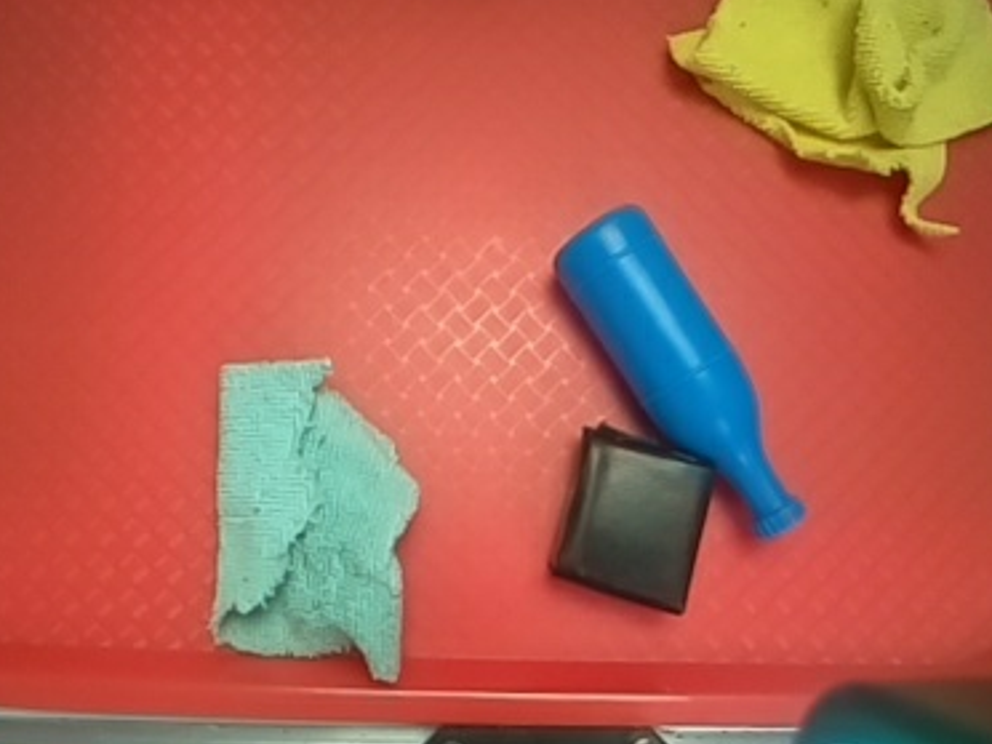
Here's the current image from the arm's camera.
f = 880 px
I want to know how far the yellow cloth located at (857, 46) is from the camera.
11.0 inches
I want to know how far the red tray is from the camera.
11.6 inches
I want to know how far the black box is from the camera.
10.5 inches
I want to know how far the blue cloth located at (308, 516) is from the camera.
10.5 inches
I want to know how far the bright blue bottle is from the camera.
10.4 inches
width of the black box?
1.6 inches
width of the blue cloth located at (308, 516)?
2.3 inches
